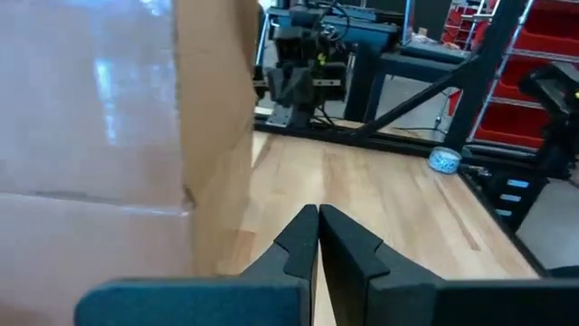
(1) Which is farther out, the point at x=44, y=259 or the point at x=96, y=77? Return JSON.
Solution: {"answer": "point at x=44, y=259"}
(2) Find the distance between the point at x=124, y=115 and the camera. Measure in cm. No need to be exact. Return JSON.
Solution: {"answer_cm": 15}
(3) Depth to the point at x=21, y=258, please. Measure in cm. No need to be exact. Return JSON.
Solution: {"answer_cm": 18}
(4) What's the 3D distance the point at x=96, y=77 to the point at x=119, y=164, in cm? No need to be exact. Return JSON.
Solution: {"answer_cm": 5}
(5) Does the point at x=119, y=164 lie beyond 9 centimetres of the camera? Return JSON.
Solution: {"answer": true}
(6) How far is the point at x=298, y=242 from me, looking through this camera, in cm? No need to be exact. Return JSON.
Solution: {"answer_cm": 7}
